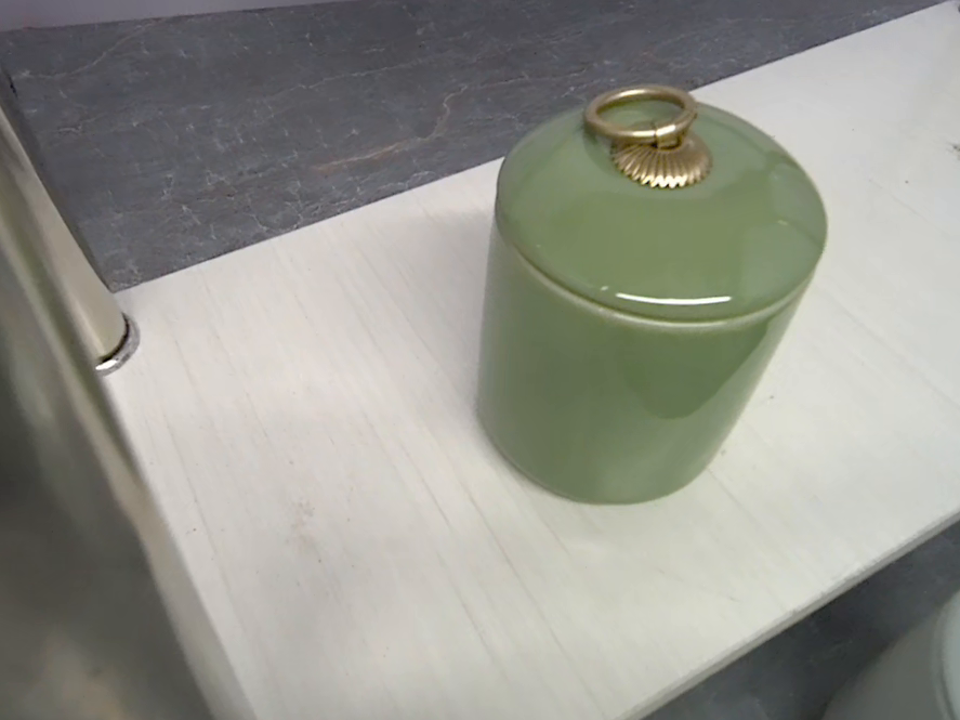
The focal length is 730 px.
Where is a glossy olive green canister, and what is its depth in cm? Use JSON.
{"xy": [658, 235], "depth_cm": 15.4}
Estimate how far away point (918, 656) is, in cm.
17.9
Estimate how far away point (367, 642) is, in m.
0.186
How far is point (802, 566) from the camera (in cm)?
19.7
